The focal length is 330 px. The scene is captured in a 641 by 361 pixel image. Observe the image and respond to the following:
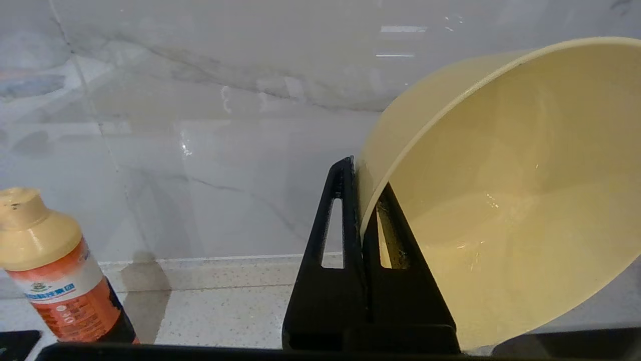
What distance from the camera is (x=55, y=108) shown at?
363 millimetres

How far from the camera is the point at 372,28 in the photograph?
0.33 metres

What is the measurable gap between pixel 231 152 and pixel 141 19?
162 mm

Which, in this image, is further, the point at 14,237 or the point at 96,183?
the point at 96,183

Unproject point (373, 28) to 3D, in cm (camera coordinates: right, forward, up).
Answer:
(5.3, 33.3, 16.1)

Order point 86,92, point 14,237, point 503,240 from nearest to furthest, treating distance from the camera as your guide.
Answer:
1. point 503,240
2. point 14,237
3. point 86,92

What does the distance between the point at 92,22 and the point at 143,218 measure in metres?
0.24

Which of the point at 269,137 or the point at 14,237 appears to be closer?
the point at 14,237

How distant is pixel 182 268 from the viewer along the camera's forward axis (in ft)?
1.55

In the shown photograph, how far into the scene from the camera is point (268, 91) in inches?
14.19

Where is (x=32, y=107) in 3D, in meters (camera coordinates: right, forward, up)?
(-0.323, 0.361, 0.087)

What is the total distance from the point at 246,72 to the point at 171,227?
240 millimetres

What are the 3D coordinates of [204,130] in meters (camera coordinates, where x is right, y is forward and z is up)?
(-0.137, 0.380, 0.064)

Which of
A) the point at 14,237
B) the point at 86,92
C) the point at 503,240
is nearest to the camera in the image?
the point at 503,240

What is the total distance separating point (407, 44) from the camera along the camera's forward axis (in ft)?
1.12

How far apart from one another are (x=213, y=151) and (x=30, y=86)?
20.1cm

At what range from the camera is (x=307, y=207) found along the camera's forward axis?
433mm

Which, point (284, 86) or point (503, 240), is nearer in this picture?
point (503, 240)

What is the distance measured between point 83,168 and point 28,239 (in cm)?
16.1

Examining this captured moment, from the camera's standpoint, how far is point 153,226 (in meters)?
0.45

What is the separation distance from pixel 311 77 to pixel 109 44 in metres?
0.21

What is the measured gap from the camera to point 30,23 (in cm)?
32.1

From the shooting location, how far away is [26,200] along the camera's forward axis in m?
0.26
